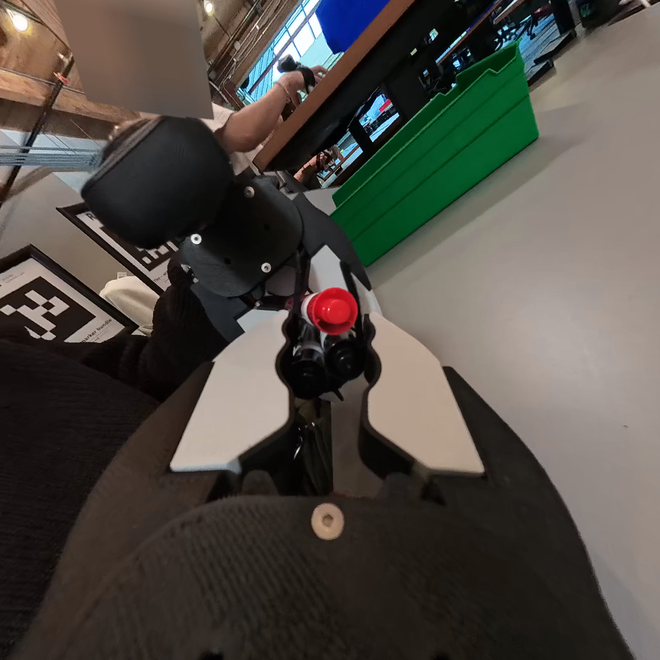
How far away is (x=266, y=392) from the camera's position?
83mm

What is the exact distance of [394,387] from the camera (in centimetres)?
8.6

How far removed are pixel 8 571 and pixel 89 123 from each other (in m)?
5.362

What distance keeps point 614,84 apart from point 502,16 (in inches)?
115.36

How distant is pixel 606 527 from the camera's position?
4.02 inches

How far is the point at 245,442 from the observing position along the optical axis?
0.224 ft

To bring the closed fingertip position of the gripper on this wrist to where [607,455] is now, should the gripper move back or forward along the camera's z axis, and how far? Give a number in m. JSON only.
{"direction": "back", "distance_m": 0.031}

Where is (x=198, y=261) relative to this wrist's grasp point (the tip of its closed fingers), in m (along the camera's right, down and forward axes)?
(-0.077, -0.033, 0.017)

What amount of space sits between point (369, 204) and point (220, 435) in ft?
1.264

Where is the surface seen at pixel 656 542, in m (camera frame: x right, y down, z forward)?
(0.109, 0.071, 0.093)

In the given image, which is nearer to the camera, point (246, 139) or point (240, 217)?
point (240, 217)

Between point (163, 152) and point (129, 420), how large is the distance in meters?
0.259

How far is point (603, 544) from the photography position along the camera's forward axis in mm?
100

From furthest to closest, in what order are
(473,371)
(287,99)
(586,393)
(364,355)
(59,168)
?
(59,168) → (287,99) → (473,371) → (586,393) → (364,355)

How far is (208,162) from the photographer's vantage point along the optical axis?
8.3 cm

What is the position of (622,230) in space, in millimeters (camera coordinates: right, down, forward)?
(189, -64, 179)

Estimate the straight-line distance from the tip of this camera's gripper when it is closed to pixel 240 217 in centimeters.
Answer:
7.8

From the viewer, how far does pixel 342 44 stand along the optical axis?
0.613 m

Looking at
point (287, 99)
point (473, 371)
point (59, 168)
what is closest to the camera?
point (473, 371)

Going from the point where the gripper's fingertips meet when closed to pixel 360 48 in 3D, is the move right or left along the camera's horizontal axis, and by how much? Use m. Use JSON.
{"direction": "right", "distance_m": 0.062}

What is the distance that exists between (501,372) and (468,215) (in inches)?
9.48

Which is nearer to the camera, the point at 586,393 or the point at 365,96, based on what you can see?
the point at 586,393

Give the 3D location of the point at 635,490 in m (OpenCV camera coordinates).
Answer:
(0.114, 0.060, 0.103)

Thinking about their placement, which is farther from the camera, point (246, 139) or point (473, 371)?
point (246, 139)

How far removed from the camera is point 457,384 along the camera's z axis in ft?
0.286

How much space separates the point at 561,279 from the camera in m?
0.186

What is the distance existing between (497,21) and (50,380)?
3397mm
